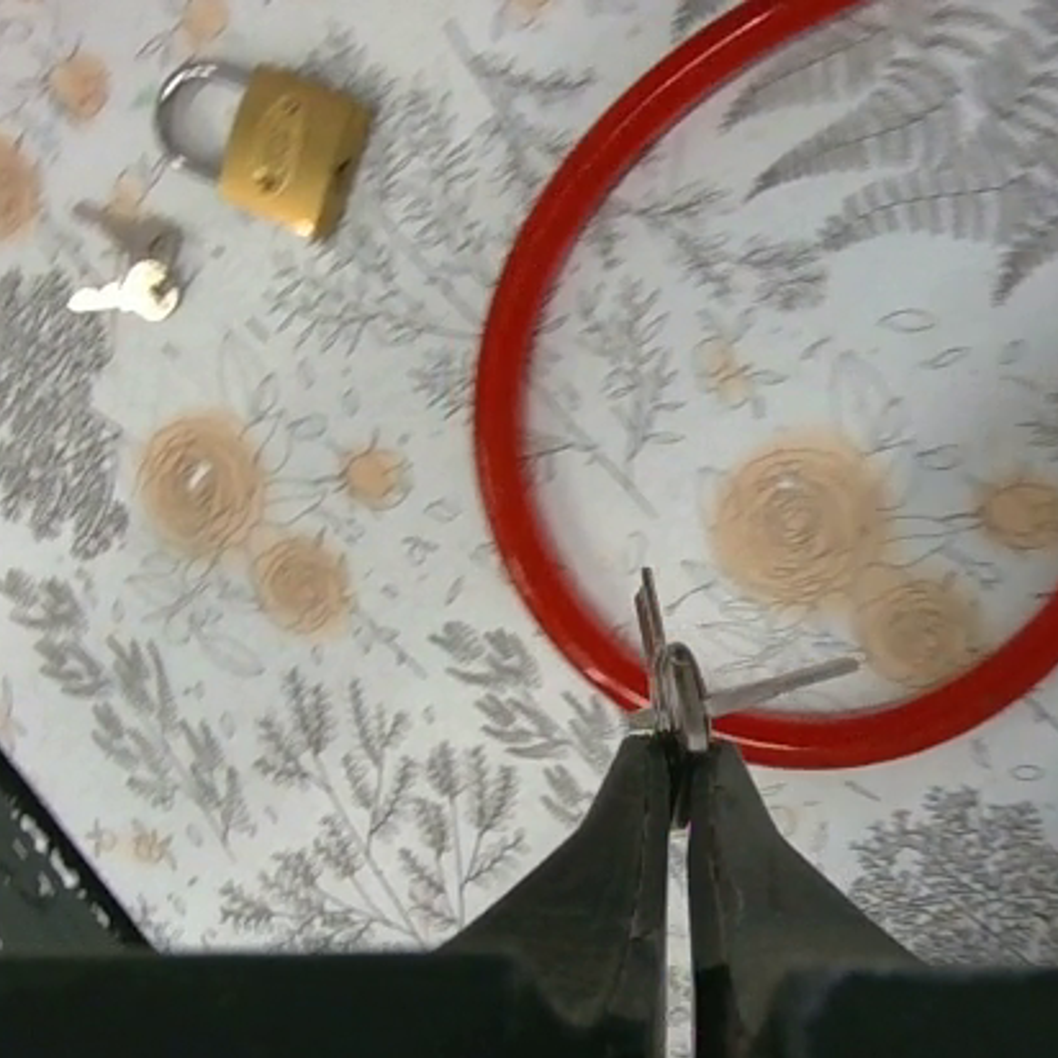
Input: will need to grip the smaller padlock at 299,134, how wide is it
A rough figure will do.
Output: That'd be about 4 centimetres.
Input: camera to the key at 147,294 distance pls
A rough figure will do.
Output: Roughly 31 centimetres.
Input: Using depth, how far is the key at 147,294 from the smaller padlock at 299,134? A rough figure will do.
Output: Somewhere around 7 centimetres.
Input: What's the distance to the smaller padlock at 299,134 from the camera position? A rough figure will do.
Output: It's roughly 29 centimetres from the lens.
